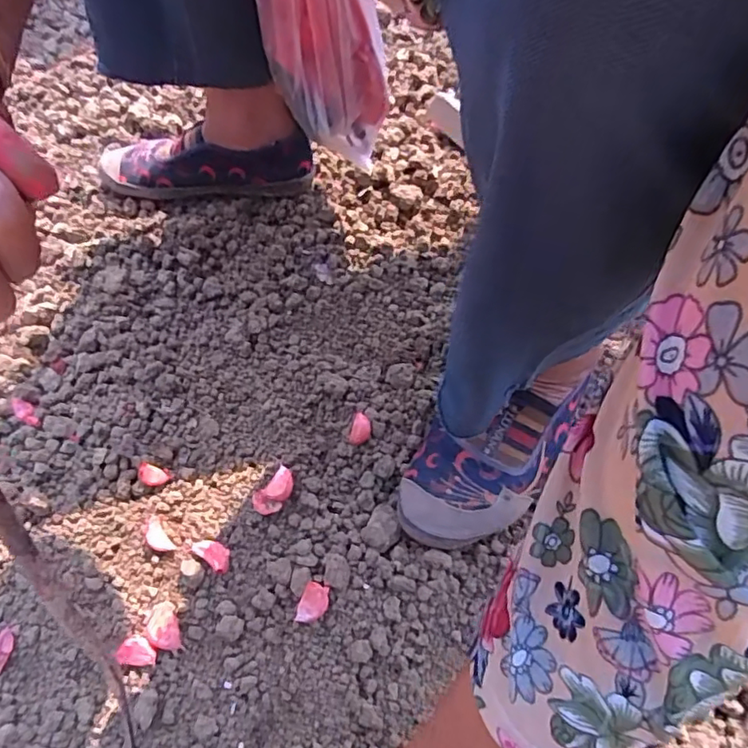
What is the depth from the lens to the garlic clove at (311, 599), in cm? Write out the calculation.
Edge pixels: (320, 583), (303, 624)
Physical size parallel to the image plane: about 3.3 cm
Size in pixels = sqrt((320 - 303)^2 + (624 - 583)^2) = 44 px
Focal length: about 570 px
Distance = focal length * physical size / size in pixels = 570 * 3.3 / 44 = 42.8 cm
